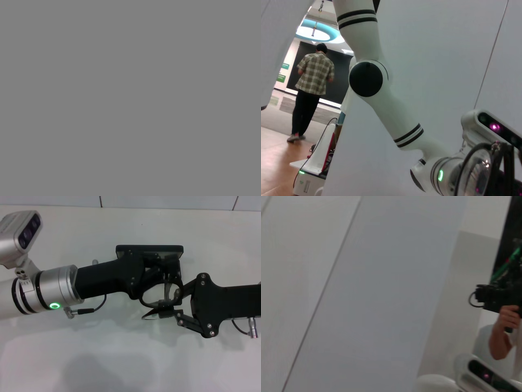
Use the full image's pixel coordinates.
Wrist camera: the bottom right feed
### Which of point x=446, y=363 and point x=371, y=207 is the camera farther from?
point x=446, y=363

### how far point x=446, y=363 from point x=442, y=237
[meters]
~0.810 meters

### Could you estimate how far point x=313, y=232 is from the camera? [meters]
~0.719 meters

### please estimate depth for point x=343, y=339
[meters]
~0.828 meters

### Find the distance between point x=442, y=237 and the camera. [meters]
~0.916 meters

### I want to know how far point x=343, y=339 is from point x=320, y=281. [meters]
~0.211 meters

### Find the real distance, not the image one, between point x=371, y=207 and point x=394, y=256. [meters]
~0.223 meters

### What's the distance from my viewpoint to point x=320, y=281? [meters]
~0.853 meters

